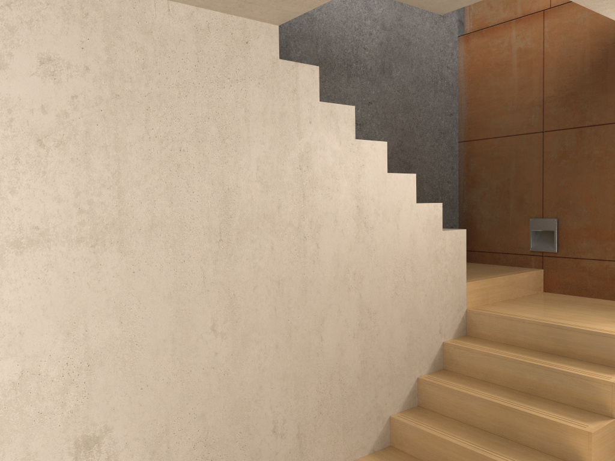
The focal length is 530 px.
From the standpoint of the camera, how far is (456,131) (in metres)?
4.75

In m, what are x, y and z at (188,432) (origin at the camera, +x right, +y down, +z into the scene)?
(-0.53, 0.90, 2.37)

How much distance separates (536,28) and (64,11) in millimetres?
3532

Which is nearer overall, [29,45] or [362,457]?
[29,45]

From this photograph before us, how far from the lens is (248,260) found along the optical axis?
2534 millimetres

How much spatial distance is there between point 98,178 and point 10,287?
20.2 inches

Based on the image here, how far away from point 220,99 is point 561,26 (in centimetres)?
295

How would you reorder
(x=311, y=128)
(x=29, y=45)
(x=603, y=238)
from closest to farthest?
1. (x=29, y=45)
2. (x=311, y=128)
3. (x=603, y=238)

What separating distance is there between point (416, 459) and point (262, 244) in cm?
154

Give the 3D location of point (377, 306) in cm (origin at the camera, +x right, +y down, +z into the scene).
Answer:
(40, 44, 308)

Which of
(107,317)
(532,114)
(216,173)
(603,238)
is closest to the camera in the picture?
(107,317)

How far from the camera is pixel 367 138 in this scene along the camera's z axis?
13.4 ft

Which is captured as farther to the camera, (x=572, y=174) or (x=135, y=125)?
(x=572, y=174)

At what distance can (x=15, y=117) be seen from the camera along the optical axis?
6.30 ft

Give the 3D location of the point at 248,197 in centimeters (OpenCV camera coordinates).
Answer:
(-28, -16, 253)

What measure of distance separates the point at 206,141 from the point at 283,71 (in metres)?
0.57

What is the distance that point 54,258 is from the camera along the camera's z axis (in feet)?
6.60

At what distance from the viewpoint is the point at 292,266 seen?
2.69 metres

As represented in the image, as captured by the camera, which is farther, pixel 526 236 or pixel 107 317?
pixel 526 236

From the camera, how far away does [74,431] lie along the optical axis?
207cm

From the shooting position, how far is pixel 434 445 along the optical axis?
291 cm

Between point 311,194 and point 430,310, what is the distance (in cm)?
120

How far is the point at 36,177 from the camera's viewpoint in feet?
6.45
